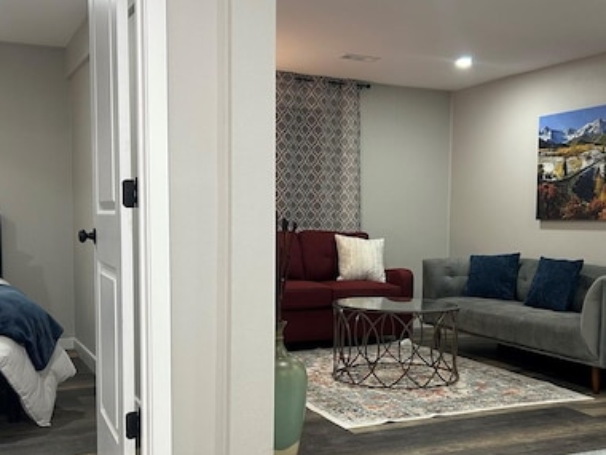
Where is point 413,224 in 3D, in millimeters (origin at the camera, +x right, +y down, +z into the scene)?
(1111, -31, 7215)

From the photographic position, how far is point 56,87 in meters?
5.96

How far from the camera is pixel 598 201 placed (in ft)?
17.5

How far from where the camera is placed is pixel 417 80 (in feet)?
22.4

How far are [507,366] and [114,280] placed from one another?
3.42 meters

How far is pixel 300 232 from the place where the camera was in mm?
6526

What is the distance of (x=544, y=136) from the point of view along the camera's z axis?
19.4ft

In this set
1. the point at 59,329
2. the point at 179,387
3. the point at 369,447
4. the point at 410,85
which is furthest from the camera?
the point at 410,85

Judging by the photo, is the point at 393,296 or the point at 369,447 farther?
the point at 393,296

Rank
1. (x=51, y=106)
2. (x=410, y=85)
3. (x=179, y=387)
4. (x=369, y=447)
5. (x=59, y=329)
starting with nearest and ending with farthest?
(x=179, y=387), (x=369, y=447), (x=59, y=329), (x=51, y=106), (x=410, y=85)

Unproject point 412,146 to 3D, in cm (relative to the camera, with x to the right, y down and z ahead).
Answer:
(109, -80, 720)

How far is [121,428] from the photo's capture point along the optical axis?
247 cm

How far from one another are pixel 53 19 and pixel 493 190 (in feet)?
12.7

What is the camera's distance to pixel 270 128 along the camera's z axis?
241 cm

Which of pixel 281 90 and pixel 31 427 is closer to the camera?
pixel 31 427

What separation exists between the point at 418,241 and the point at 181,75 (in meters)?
5.17

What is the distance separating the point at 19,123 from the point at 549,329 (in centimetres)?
423

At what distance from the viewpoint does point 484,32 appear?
5.04 metres

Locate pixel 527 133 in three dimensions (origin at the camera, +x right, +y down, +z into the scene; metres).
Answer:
(1.93, -0.81, 6.17)

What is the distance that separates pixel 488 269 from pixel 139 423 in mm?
4114

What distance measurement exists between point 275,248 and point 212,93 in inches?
21.0

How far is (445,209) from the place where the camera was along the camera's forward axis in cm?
734

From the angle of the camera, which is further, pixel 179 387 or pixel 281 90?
pixel 281 90
